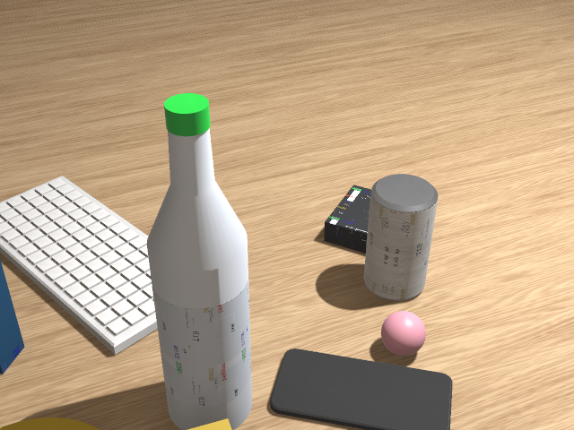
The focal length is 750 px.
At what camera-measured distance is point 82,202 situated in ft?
2.959

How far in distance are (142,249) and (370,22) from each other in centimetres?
79.7

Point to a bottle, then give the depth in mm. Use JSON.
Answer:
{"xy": [200, 279], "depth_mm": 541}

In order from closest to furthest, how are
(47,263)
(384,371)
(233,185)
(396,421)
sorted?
(396,421) → (384,371) → (47,263) → (233,185)

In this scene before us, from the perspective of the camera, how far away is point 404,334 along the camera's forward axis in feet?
2.287

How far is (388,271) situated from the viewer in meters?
0.763

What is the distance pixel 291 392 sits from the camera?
67.4 cm

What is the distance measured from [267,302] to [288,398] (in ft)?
0.453

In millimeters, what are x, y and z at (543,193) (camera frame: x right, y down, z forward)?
(329, -27, 955)

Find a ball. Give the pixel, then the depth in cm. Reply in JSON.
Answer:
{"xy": [403, 333], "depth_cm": 69.7}

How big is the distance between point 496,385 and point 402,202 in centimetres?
19.3

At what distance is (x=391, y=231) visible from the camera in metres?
0.733

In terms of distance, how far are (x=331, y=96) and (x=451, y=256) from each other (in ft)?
1.378

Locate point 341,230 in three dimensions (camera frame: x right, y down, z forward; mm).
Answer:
(62, 18, 850)

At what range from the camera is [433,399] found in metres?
0.669

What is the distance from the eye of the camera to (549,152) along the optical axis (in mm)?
1039

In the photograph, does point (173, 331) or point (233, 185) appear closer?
point (173, 331)

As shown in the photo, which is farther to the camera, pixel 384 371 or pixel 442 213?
pixel 442 213

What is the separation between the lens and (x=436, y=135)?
3.532ft
